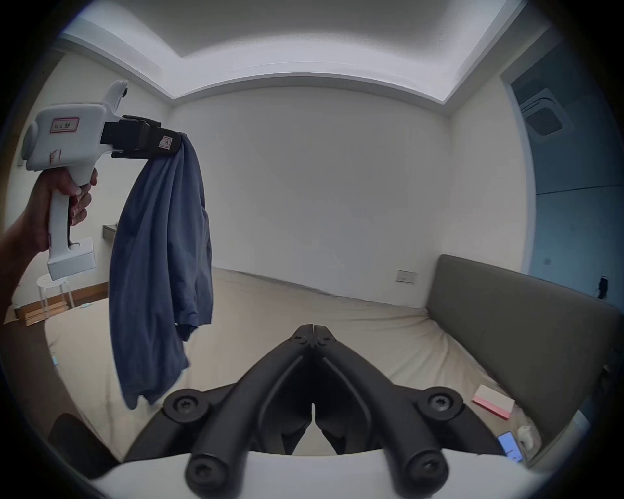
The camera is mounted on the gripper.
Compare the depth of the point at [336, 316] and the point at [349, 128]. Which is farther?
the point at [349, 128]

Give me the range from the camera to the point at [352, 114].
132 centimetres

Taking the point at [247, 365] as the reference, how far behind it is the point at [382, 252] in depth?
86 centimetres

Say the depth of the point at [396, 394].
5 centimetres

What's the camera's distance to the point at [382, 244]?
141 centimetres

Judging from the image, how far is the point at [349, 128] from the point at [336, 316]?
148 centimetres

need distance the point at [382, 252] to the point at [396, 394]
147 centimetres

